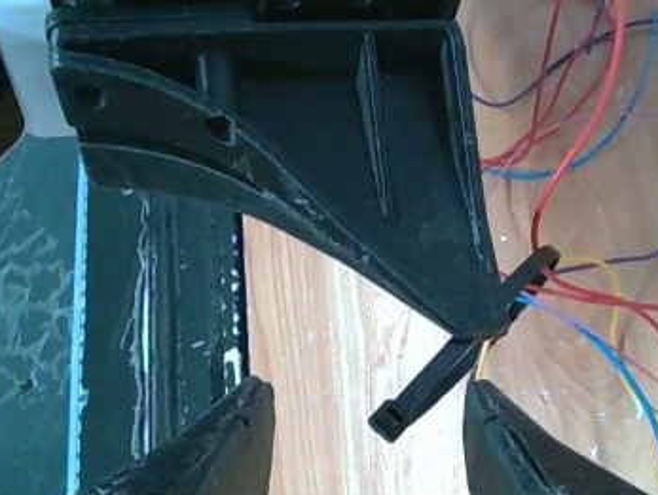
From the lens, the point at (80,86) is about 18 cm away.
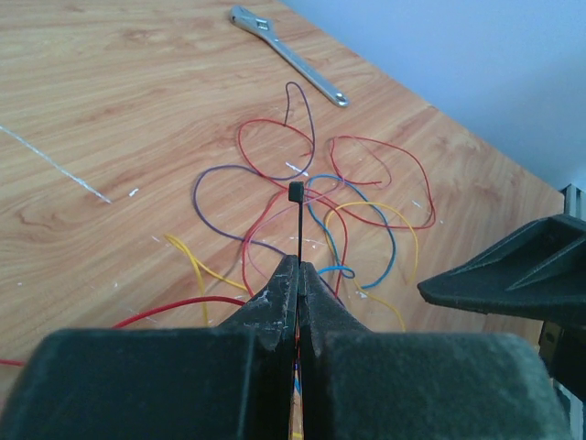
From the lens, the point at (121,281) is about 22 cm away.
